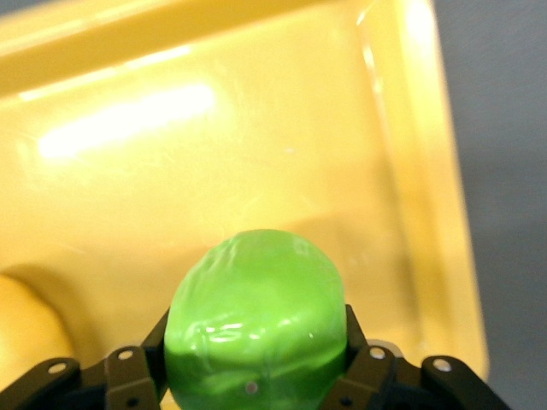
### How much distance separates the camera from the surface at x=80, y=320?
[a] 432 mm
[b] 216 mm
b

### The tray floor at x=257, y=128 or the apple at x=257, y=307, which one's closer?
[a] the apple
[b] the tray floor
a

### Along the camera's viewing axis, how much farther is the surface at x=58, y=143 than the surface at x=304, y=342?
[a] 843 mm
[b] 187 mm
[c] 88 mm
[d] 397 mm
c

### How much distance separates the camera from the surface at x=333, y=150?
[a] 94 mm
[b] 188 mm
b

